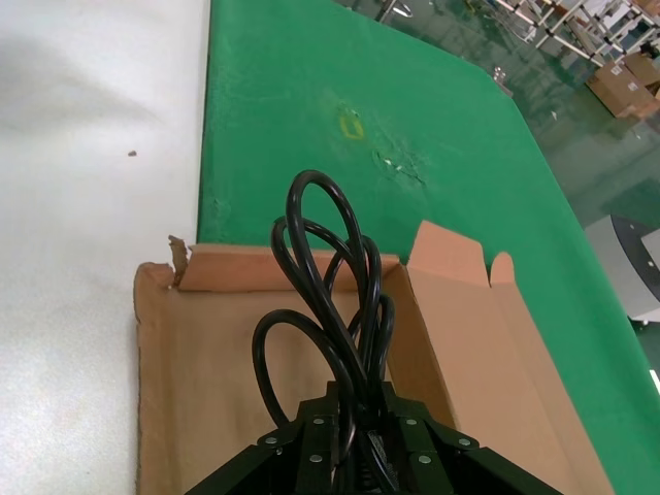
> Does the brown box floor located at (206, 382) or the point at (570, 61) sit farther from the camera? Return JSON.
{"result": "point at (570, 61)"}
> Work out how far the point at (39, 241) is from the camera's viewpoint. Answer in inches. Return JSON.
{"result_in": 10.8}
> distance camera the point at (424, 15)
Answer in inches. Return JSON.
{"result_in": 124.3}
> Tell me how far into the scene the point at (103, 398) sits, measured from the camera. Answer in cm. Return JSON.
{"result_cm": 24.5}
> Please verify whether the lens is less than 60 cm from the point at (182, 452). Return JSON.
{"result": true}
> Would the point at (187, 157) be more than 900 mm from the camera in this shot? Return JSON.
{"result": false}
